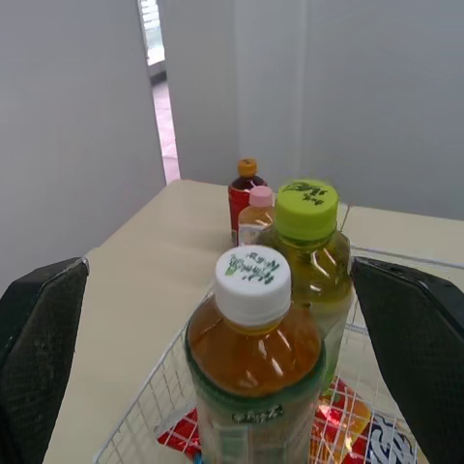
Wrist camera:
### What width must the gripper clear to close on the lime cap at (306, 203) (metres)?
Probably around 0.029 m.

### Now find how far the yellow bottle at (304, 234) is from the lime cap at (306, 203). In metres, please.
I get 0.015 m.

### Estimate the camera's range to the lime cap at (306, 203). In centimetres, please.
Roughly 18.7 cm.

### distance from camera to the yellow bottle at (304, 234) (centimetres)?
The yellow bottle at (304, 234) sits about 19.0 cm away.

